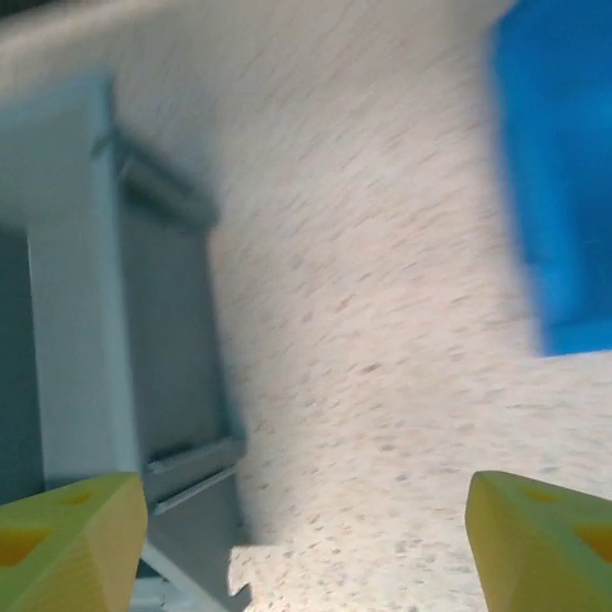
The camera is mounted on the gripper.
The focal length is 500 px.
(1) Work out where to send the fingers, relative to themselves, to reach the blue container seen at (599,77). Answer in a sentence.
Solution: The fingertips need to go 153 millimeters right, 68 millimeters up and 214 millimeters forward.
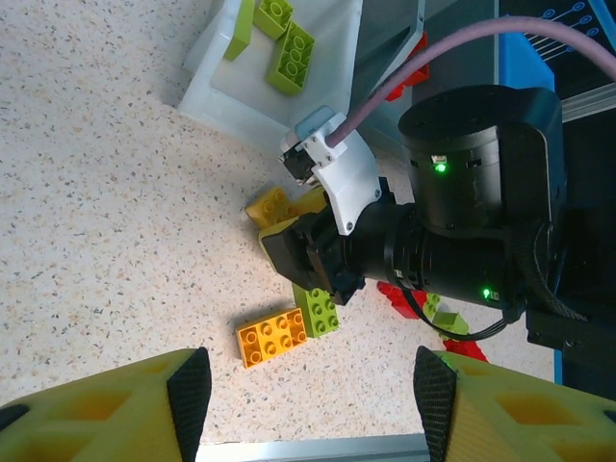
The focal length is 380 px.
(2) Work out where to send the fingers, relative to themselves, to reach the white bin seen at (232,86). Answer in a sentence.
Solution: The fingertips need to go 75 millimeters left, 36 millimeters up and 291 millimeters forward.
